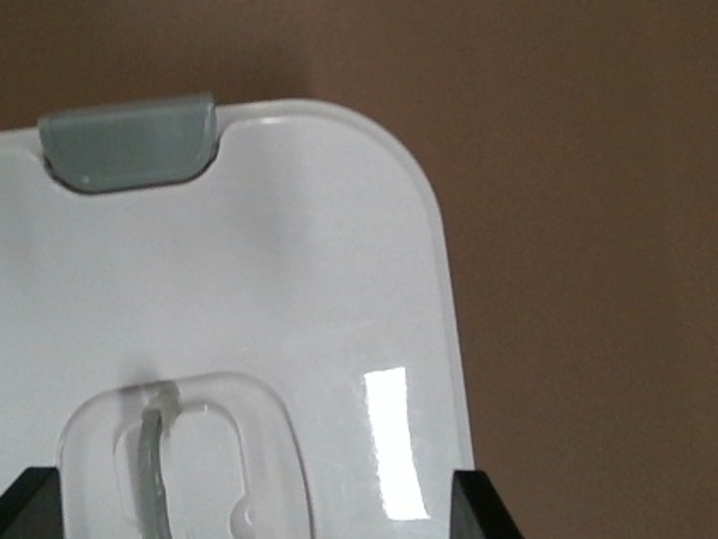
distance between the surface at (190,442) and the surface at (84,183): 107 millimetres.
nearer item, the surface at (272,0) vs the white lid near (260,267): The white lid near (260,267).
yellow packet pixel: Not in the image.
